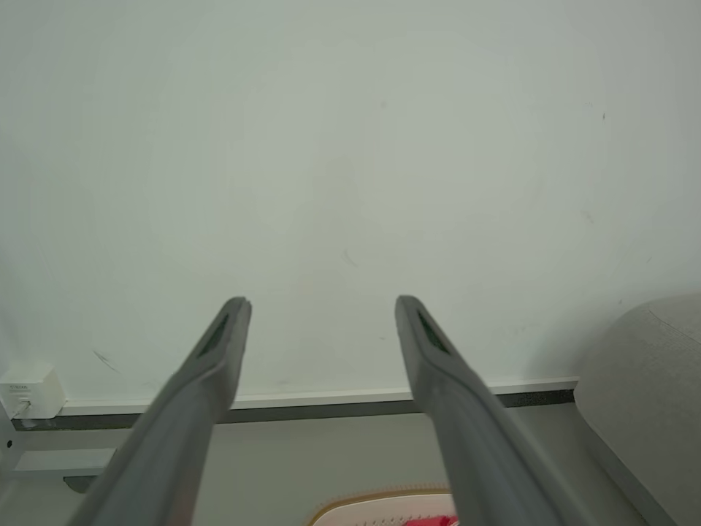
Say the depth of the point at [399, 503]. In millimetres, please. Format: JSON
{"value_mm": 467}
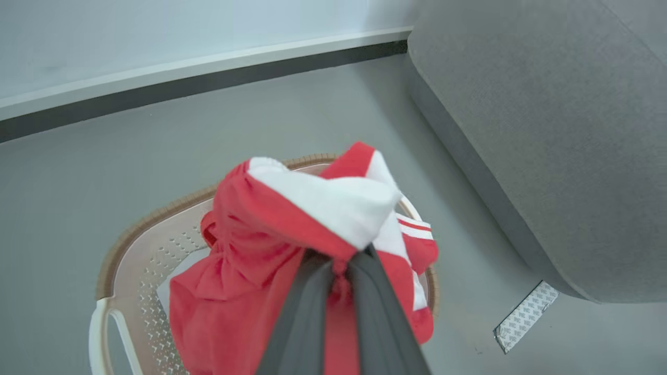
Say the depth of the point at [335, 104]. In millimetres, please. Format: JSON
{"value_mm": 537}
